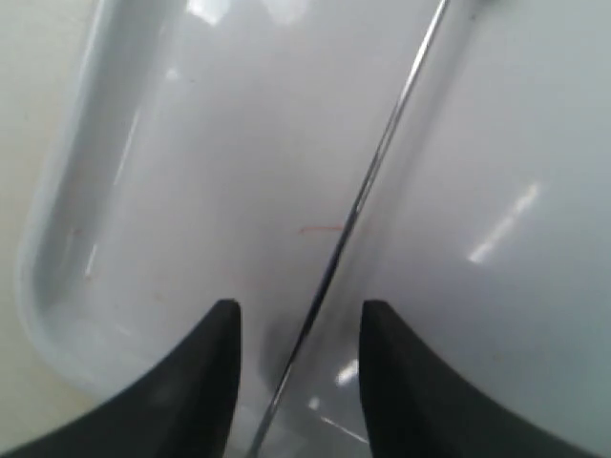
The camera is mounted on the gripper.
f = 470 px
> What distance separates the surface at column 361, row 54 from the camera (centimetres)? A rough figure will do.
From the viewpoint of this photo, the surface at column 361, row 54 is 12 centimetres away.
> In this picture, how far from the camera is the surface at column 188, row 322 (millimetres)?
The camera sees the surface at column 188, row 322 at a depth of 138 millimetres.
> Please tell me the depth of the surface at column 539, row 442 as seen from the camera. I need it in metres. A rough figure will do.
Measured from the camera, the surface at column 539, row 442 is 0.06 metres away.
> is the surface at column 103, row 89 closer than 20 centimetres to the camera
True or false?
true
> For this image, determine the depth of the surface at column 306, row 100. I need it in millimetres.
The surface at column 306, row 100 is at a depth of 124 millimetres.
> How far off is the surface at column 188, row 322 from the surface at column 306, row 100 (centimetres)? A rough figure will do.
The distance from the surface at column 306, row 100 to the surface at column 188, row 322 is 7 centimetres.
